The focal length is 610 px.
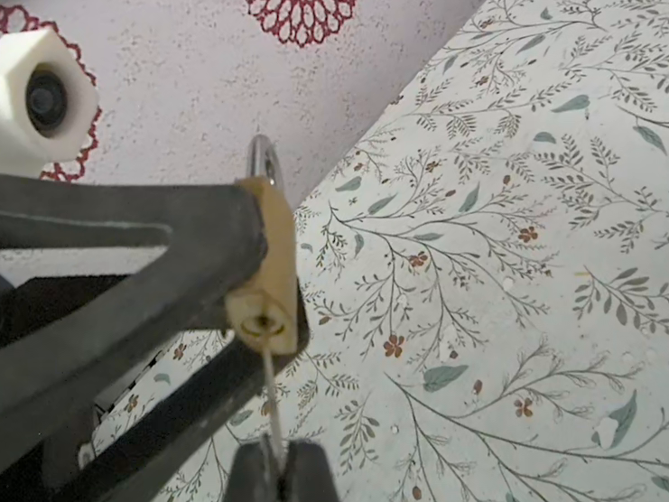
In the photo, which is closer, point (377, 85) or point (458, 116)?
point (458, 116)

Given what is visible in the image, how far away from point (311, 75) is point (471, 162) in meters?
0.257

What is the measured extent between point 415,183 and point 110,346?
0.502 metres

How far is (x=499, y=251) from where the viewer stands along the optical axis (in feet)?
1.565

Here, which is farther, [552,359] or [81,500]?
[552,359]

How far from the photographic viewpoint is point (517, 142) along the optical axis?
21.15 inches

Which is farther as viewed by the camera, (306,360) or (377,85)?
(377,85)

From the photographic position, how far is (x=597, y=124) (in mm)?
499

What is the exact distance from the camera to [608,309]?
402 mm

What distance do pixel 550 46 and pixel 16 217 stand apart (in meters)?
0.588

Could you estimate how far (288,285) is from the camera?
119 millimetres

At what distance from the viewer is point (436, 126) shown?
2.035 ft

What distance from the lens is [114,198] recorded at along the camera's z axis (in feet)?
0.367

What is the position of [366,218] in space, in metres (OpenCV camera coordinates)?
(0.028, -0.033, 0.589)

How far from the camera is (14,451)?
98 millimetres

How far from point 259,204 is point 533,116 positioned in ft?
1.583

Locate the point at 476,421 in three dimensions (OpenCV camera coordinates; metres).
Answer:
(0.085, 0.093, 0.406)

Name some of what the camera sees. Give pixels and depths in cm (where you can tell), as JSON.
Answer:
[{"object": "brass padlock", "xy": [273, 253], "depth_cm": 11.6}, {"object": "thin key", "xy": [273, 399]}]
